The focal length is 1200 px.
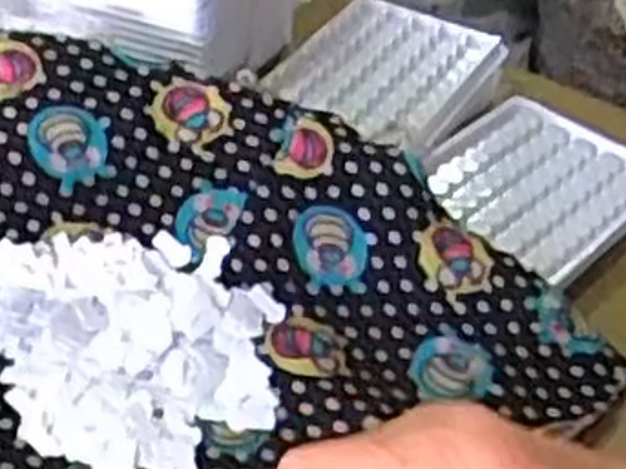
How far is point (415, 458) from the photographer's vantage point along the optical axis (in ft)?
0.938

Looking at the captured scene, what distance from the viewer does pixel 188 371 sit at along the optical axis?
46.0cm

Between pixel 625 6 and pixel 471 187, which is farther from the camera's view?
pixel 625 6

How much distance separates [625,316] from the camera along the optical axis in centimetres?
52.2

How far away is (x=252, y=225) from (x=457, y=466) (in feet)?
0.726

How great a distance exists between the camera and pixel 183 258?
492 millimetres

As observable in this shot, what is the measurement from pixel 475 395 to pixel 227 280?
109 mm

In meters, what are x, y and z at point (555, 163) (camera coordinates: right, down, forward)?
(0.121, -0.036, 0.593)

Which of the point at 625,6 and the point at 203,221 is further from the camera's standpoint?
the point at 625,6

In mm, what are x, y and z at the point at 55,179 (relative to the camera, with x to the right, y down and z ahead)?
(-105, -23, 490)

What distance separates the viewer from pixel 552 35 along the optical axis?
1.679 m

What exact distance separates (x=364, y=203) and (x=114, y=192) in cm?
10.4

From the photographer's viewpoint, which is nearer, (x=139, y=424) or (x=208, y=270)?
(x=139, y=424)

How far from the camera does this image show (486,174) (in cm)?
57.4

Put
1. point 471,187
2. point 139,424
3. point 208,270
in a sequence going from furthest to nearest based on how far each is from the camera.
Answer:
point 471,187 > point 208,270 > point 139,424

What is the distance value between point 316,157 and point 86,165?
0.312ft

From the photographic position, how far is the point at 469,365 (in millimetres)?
475

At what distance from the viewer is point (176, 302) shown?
1.565 ft

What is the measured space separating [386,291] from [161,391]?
0.101m

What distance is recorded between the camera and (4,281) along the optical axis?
0.483m

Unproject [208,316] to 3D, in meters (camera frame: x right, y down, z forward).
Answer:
(-0.041, 0.032, 0.474)

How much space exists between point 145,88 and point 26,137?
55mm

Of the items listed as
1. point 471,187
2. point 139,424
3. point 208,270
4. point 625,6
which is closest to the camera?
point 139,424
